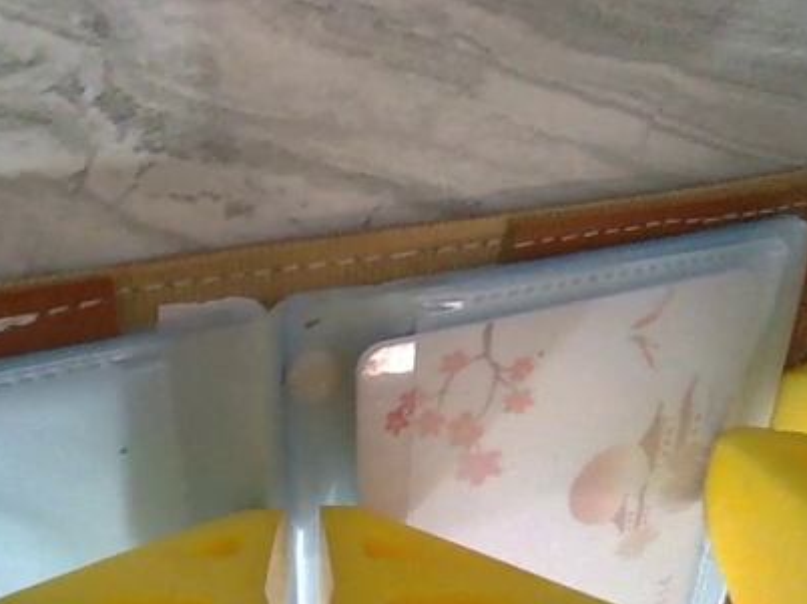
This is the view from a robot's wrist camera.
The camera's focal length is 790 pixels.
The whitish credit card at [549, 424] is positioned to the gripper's right.
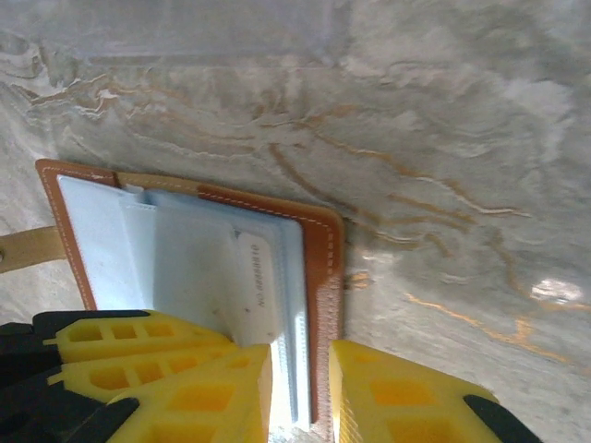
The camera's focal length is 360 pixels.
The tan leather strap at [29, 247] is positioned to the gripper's left.
